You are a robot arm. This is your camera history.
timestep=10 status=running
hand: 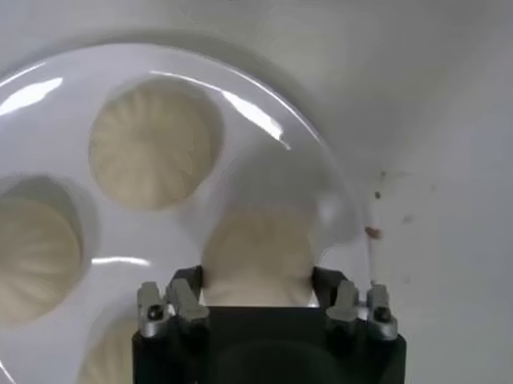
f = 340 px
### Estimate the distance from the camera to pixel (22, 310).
about 216 millimetres

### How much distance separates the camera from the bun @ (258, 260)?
about 225 millimetres

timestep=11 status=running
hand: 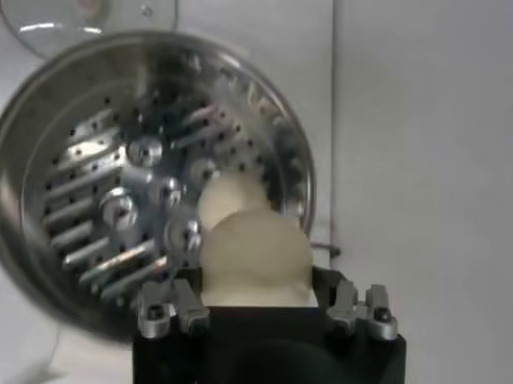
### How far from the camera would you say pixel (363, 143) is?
about 645 millimetres

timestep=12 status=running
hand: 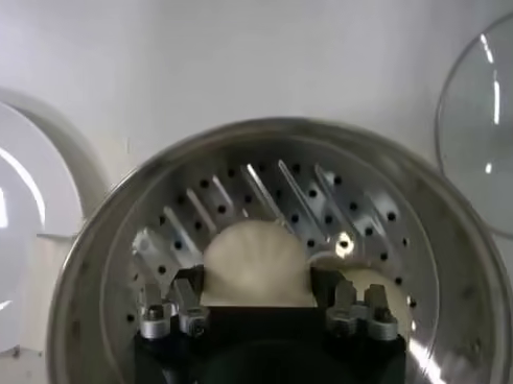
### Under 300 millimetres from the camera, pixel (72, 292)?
yes

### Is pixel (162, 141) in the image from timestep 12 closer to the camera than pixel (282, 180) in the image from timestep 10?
no

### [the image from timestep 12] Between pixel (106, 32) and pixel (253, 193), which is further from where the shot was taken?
pixel (106, 32)

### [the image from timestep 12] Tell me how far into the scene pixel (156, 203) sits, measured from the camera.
about 267 millimetres

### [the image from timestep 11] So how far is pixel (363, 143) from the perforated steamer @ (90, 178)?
about 481 millimetres

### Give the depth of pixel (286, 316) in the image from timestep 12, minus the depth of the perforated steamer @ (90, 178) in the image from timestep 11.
-198 millimetres

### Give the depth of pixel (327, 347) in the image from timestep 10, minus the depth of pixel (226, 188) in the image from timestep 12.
-134 millimetres

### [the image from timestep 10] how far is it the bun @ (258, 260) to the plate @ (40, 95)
about 183 millimetres

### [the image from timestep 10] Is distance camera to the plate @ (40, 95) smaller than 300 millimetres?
yes

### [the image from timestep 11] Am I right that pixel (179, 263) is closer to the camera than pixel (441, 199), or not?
yes

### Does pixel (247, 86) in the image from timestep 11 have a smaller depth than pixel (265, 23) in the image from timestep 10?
no

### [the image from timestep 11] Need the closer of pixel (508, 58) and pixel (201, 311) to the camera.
pixel (201, 311)

